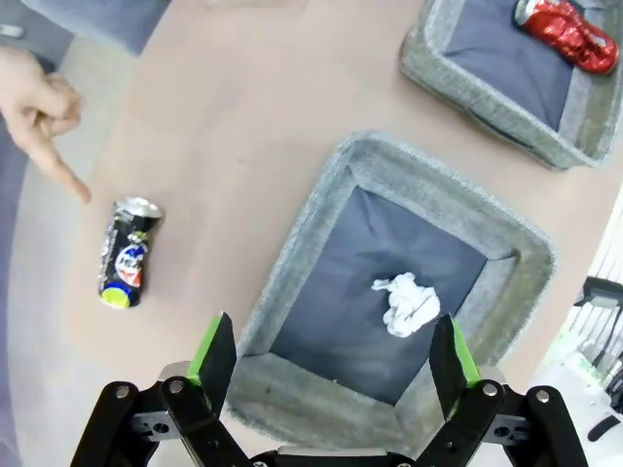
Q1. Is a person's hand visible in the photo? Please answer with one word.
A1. Yes

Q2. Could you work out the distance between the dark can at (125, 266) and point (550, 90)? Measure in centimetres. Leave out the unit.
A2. 50.0

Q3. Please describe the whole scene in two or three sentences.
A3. A gripper with black and green fingers is positioned over a light-coloured table with two grey fabric bins. The nearer bin contains a crumpled white item, and the other holds a crushed red can. A dark can lies on the table at the left, and a person's hand is pointing toward it.

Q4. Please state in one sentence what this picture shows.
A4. The picture shows a robotic gripper above a table that holds two grey fabric bins and a dark can, while a person's hand points toward the can.

